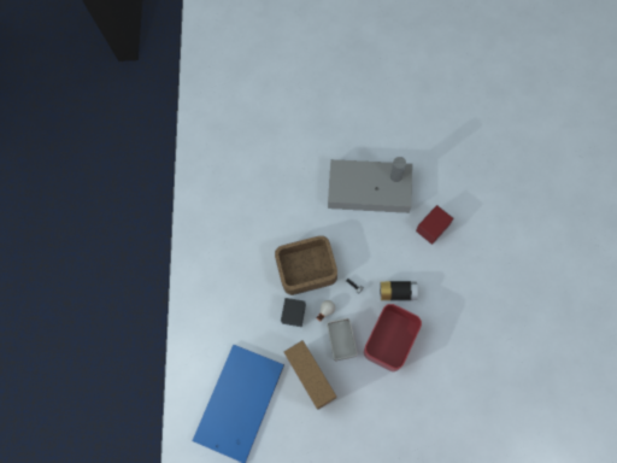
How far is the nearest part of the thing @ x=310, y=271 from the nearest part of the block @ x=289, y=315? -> 1 cm
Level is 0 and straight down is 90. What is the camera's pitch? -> 72°
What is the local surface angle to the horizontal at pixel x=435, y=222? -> 0°
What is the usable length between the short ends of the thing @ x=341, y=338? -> 6 cm
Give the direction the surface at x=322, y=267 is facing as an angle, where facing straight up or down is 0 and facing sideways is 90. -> 1°
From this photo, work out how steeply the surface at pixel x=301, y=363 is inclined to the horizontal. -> 0°
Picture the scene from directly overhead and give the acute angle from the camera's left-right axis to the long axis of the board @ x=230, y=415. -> 68°
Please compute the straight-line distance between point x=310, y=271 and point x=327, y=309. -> 8 cm
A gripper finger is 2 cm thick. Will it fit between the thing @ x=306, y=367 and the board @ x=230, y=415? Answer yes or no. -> no
